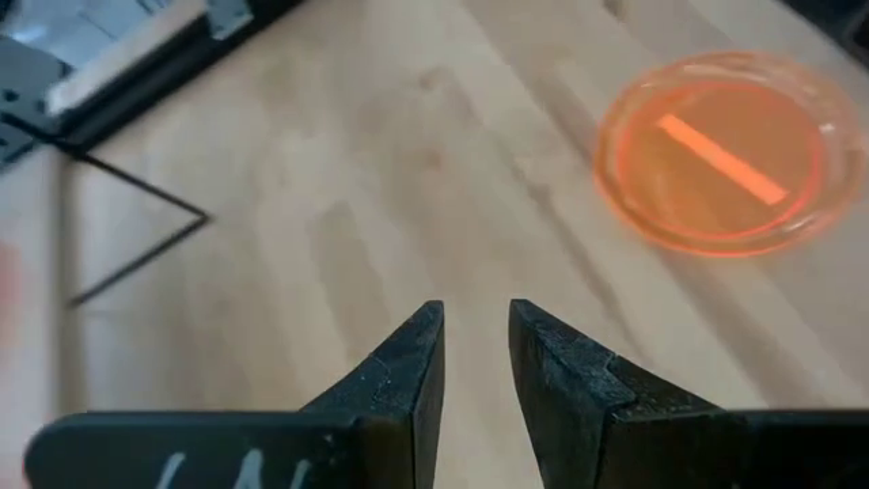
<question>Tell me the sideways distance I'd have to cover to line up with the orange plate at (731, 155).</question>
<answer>Around 18.9 cm to the right.</answer>
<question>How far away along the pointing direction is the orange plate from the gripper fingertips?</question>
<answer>20.6 cm more.</answer>
